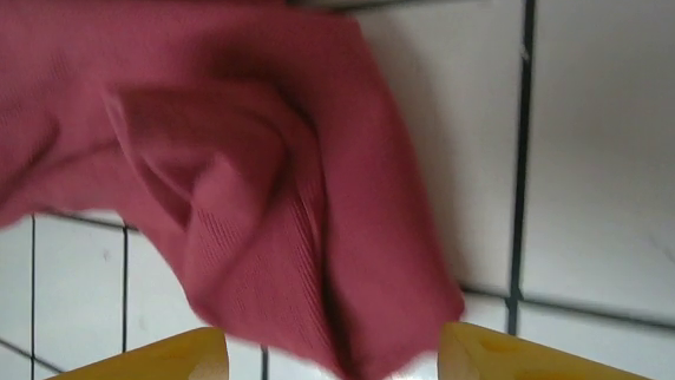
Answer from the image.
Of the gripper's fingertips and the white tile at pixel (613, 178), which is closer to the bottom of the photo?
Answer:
the gripper's fingertips
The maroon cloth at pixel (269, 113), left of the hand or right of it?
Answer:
left
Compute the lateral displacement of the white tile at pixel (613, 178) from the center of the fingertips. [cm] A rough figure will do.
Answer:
right: 8 centimeters
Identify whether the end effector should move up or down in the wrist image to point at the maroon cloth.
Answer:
up
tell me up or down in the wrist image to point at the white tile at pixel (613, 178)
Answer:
up
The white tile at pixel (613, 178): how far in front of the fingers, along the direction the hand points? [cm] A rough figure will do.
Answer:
approx. 5 centimeters
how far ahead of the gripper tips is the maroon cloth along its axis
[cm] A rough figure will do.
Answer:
approx. 8 centimeters
